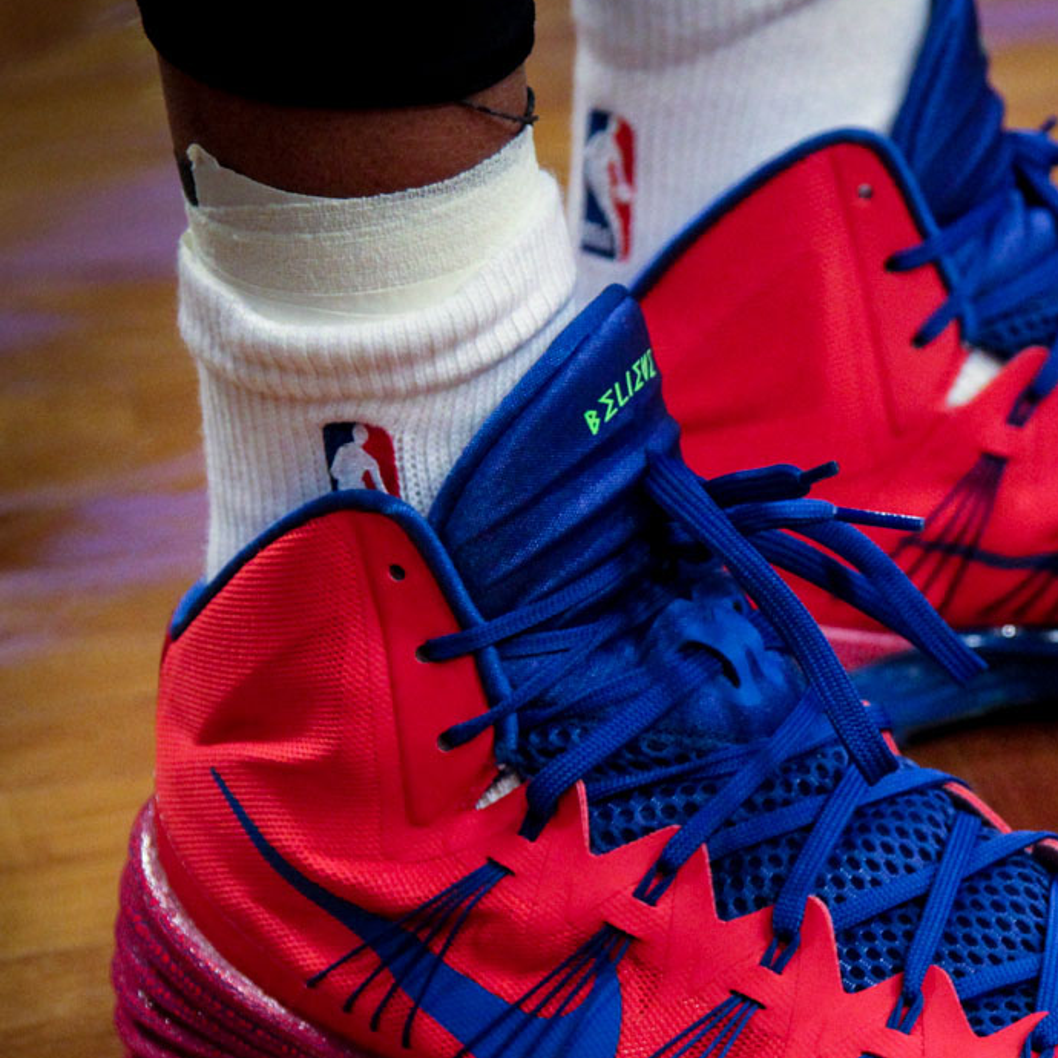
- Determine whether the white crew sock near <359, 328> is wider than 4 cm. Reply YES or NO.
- YES
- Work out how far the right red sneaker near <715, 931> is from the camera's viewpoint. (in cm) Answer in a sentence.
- In this image, the depth of the right red sneaker near <715, 931> is roughly 64.5 cm.
